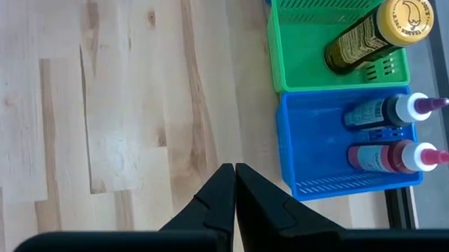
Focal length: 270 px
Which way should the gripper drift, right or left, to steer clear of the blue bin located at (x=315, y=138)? left
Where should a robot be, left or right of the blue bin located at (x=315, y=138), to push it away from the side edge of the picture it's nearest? right
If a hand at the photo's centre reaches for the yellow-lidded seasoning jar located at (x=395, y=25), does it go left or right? right
